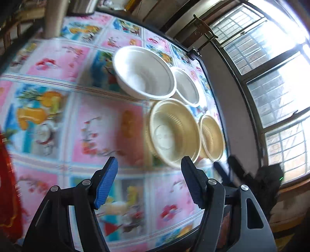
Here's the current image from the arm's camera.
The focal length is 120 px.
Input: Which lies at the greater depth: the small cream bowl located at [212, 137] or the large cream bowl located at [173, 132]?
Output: small cream bowl
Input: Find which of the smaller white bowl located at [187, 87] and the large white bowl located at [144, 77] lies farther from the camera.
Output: smaller white bowl
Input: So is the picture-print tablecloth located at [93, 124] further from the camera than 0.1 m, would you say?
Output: yes
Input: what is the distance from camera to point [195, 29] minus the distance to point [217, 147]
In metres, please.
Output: 0.785
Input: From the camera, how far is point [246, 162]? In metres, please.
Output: 0.847
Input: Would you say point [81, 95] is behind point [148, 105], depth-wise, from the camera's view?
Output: no
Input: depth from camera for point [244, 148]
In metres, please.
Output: 0.895
